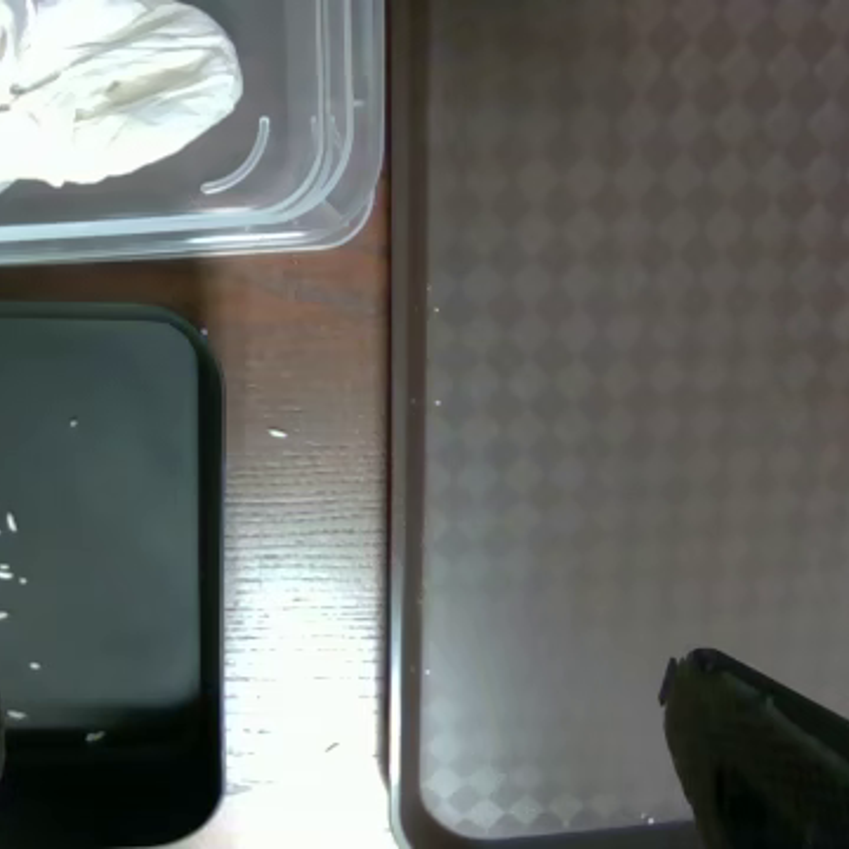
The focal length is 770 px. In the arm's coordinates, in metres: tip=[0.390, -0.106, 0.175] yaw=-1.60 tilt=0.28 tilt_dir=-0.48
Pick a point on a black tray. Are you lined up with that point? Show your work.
Black tray: at (93, 392)
Where the gripper would land: (259, 415)
Gap right in the picture ≈ -0.056 m
Gap up in the picture ≈ 0.008 m
Picture right, in the arm's axes = (cos(yaw), sin(yaw)) = (cos(-1.60), sin(-1.60)) = (-0.029, -1.000)
Picture up, in the arm's axes = (-sin(yaw), cos(yaw)) = (1.000, -0.029)
Move = gap right × picture right + gap up × picture up = -0.056 × (-0.029, -1.000) + 0.008 × (1.000, -0.029) = (0.010, 0.056) m
Goal = tip + move = (0.390, -0.106) + (0.010, 0.056) = (0.400, -0.050) m
Distance to move = √(0.010² + 0.056²) = 0.057 m
Lined up (within 0.02 m)? 0.057 ≥ 0.02, so no
